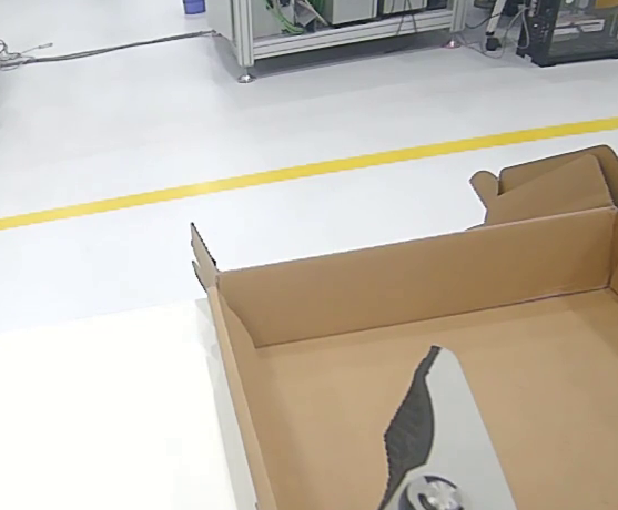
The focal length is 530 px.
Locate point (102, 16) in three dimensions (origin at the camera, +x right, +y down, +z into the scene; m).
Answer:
(-1.706, -2.057, 4.440)

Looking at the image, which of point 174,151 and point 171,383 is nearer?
point 171,383

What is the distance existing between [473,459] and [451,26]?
11.967 ft

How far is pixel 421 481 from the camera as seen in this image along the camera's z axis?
8.5cm

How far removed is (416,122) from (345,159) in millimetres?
444

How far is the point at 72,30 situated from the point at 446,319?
466.7 cm

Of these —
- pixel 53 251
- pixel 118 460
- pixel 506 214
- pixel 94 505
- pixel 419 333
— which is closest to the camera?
pixel 94 505

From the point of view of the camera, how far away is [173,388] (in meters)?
0.398

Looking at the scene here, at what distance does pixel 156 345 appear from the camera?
17.21 inches

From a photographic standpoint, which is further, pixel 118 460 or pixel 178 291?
pixel 178 291

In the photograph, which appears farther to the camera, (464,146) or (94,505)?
(464,146)

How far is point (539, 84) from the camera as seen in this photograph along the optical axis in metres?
2.914

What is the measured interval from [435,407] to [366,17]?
11.288 ft

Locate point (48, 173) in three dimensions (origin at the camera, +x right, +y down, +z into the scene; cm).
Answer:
(-118.9, -40.4, 233.1)

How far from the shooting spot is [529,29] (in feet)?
10.658

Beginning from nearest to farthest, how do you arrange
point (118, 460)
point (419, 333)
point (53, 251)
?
point (118, 460) → point (419, 333) → point (53, 251)

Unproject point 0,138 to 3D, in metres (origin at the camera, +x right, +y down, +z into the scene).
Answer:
(-1.662, -0.682, 2.690)

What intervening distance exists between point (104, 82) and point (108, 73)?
157 millimetres

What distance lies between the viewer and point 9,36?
420.2 centimetres

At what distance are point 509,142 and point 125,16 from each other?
3.339 meters

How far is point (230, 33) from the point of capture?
10.358ft

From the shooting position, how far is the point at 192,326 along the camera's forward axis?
46.1 cm

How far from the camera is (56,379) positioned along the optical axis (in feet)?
1.298
